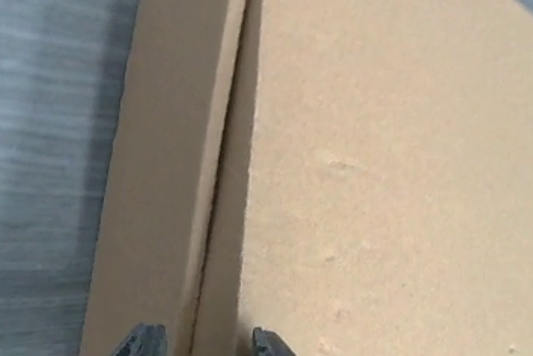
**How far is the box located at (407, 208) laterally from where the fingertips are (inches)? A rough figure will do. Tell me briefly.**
Probably 3 inches right.

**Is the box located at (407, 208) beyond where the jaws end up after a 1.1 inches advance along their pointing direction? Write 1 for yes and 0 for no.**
1

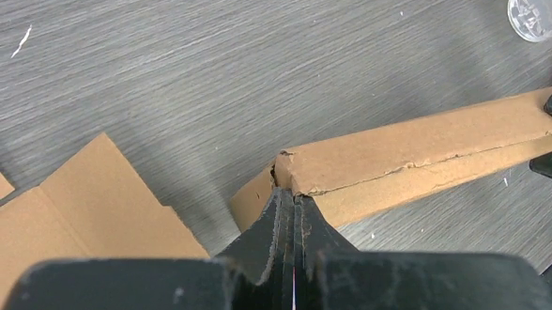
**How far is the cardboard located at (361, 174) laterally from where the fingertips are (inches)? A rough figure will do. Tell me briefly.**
Probably 1 inch right.

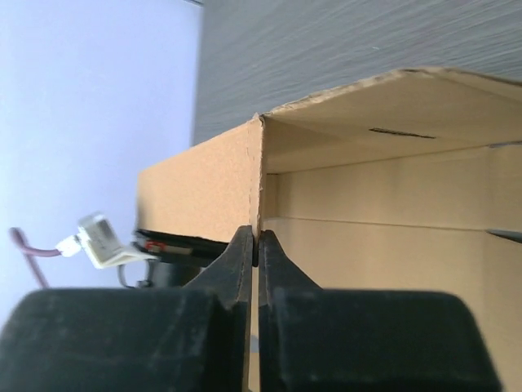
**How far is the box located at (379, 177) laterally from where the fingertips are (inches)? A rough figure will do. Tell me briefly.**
Probably 4 inches right.

